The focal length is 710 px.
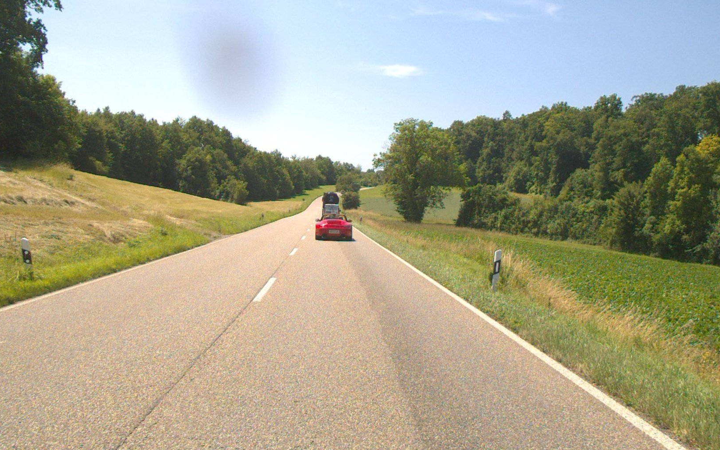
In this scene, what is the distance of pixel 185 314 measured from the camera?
1056 cm

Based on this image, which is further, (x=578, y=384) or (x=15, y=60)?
(x=15, y=60)

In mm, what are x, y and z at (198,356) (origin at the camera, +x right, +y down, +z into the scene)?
(-1690, 1310, 7502)

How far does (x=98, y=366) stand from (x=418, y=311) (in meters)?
5.32

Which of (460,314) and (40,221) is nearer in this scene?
(460,314)

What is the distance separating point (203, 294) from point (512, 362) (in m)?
7.12

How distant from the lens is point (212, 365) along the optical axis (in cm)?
714

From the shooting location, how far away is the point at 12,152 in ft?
257

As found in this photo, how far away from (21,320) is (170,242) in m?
17.5

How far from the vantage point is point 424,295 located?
13.1 m

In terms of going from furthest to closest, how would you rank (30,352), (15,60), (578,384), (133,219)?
(15,60) > (133,219) > (30,352) > (578,384)

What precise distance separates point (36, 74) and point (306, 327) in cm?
7738

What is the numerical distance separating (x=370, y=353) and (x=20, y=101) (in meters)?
72.2

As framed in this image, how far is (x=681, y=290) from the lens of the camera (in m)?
39.5

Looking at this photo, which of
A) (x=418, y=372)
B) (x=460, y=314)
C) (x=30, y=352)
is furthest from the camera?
(x=460, y=314)

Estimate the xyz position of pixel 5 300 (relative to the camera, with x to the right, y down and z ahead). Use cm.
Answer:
(-560, 113, 1132)

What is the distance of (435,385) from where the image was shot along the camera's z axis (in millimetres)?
6479

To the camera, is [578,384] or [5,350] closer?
[578,384]

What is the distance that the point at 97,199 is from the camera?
152 feet

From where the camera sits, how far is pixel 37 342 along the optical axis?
8.29 meters

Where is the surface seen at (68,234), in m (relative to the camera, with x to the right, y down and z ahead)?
(-9.19, 0.29, 22.51)

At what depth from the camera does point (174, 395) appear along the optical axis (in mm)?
5947

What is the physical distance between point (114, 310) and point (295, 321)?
119 inches
